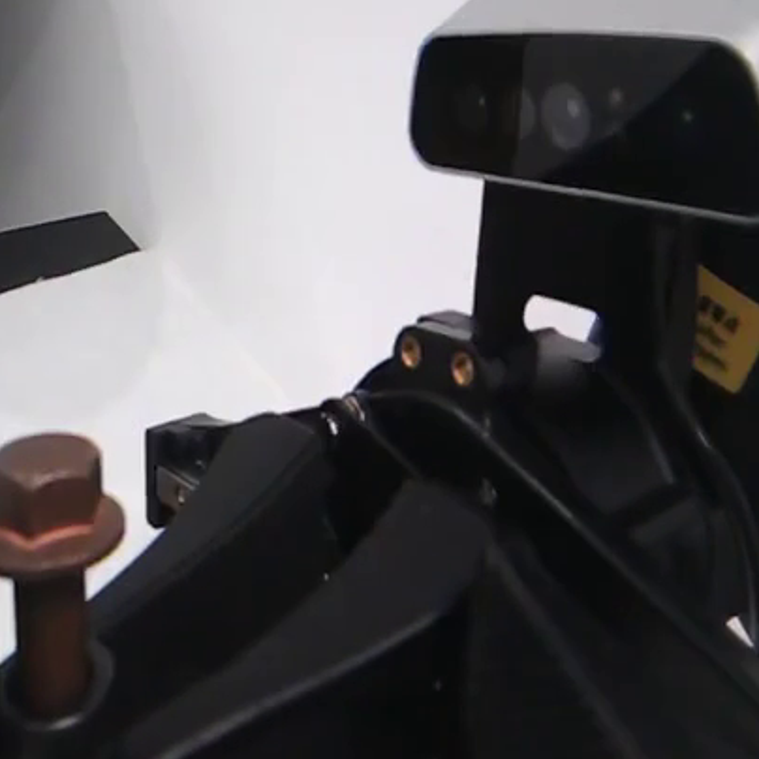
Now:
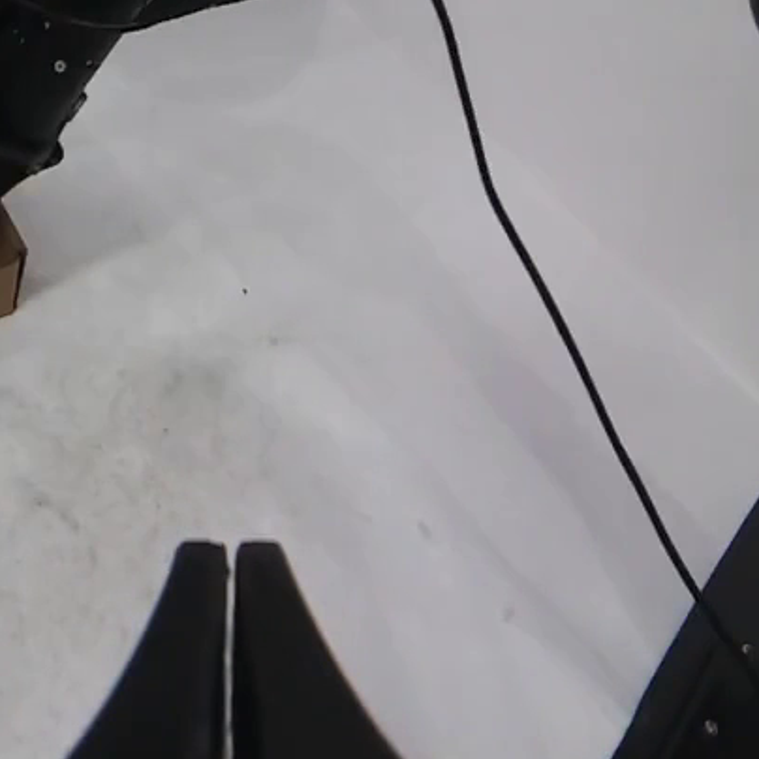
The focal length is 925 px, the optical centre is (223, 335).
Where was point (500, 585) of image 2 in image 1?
out of view
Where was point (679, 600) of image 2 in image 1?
out of view
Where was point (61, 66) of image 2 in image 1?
moved
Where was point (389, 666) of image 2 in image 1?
out of view
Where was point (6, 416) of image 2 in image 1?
out of view
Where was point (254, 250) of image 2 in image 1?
hidden
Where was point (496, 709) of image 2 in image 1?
out of view
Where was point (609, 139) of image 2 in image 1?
hidden
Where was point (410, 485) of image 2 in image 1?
out of view
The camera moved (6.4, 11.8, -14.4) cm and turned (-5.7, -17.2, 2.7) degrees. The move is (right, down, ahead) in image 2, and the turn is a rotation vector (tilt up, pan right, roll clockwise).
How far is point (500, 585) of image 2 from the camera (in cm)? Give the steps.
Same point in image 1: out of view, so can't triangulate
Depth ≈ 49.2 cm
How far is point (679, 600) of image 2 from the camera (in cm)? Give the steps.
Same point in image 1: out of view, so can't triangulate
Depth ≈ 51.6 cm
